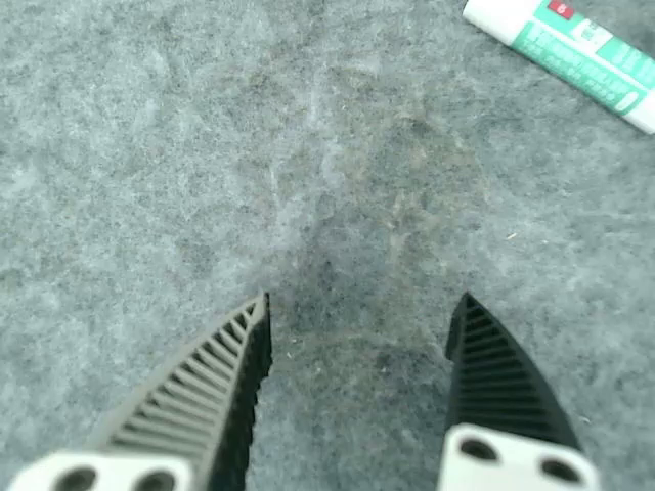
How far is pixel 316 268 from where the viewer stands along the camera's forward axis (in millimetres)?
144

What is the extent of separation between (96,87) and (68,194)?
39mm

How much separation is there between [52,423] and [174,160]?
0.296 feet

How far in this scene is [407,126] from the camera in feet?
0.494

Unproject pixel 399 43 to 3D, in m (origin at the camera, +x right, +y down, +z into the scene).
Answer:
(0.025, -0.069, 0.156)

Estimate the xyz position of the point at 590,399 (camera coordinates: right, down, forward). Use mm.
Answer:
(76, 44, 133)

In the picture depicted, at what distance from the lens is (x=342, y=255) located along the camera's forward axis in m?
0.144

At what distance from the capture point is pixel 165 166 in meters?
0.152

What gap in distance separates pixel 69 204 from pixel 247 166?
0.196 feet

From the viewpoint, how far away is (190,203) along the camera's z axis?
0.150 metres

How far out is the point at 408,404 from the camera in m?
0.136

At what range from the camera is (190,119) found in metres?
0.155

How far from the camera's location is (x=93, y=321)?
0.474 feet

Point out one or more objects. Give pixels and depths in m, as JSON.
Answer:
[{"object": "glue stick", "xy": [573, 56], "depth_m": 0.146}]
